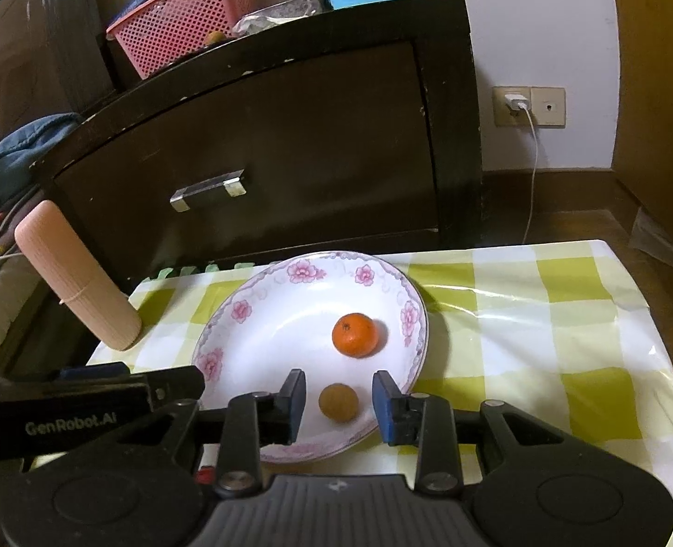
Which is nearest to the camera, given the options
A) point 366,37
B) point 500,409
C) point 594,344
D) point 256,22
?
point 500,409

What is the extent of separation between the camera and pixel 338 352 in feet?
0.851

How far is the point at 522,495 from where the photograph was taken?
0.045m

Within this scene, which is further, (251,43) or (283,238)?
(283,238)

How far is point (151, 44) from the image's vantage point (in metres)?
0.422

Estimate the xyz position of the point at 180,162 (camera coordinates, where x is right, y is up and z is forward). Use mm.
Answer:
(-165, 120, 329)

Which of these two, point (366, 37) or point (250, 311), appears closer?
point (366, 37)

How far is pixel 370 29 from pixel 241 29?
212mm

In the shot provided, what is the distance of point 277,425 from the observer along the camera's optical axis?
94 millimetres

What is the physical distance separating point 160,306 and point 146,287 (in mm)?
67

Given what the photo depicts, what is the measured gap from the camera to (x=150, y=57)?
0.442m

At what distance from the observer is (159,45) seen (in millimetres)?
426

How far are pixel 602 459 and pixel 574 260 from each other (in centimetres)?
25.1

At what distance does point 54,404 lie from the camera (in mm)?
78

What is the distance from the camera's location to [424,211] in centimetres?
34.9

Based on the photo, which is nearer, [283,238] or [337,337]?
[337,337]

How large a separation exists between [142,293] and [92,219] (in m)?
0.131

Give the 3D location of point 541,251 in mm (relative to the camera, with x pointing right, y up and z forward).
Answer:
(180, 22, 265)

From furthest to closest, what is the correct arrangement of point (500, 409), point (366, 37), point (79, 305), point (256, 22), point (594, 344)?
point (256, 22), point (79, 305), point (366, 37), point (594, 344), point (500, 409)

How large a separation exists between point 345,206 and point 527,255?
186mm

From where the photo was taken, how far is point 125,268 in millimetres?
455

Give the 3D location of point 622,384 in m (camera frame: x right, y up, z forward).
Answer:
(0.193, -0.070, 0.164)

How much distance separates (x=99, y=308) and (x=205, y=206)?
16.4 cm
